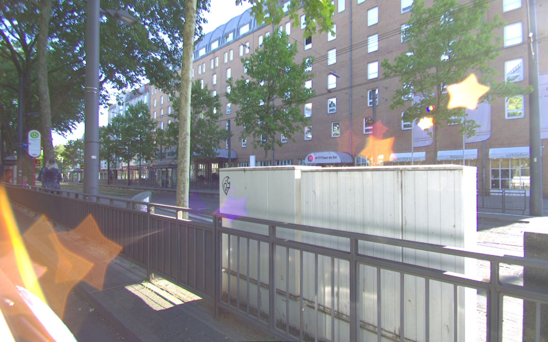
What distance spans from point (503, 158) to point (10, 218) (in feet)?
97.7

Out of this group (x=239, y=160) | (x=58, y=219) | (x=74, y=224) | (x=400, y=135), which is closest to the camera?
(x=74, y=224)

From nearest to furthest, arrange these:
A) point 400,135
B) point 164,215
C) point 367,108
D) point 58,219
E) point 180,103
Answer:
point 180,103 < point 58,219 < point 164,215 < point 400,135 < point 367,108

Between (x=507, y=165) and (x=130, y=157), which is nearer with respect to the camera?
(x=507, y=165)

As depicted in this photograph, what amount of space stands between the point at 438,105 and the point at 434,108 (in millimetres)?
1210

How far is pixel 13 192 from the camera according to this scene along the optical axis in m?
13.4

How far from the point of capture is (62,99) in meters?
19.4

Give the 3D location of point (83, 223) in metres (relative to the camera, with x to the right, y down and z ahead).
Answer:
(-3.68, 1.02, 5.64)

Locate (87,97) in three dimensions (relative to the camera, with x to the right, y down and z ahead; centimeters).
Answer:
(-386, -150, 603)

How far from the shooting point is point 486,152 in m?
22.8

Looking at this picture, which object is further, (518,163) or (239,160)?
(239,160)

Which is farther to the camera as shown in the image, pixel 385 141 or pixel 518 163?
pixel 385 141

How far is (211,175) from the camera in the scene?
49.2m

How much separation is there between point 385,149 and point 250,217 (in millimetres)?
21368

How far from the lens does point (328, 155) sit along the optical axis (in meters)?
29.6

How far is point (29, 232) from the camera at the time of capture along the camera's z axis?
7082 millimetres

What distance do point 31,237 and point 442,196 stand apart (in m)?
15.7

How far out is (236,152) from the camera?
4430 centimetres

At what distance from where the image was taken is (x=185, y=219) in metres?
9.69

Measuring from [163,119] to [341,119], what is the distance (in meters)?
42.9

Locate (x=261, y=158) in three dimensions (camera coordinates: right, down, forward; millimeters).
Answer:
(-1147, -1534, 40389)

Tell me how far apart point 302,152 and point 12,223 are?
97.3 ft

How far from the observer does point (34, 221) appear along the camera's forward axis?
8685 mm
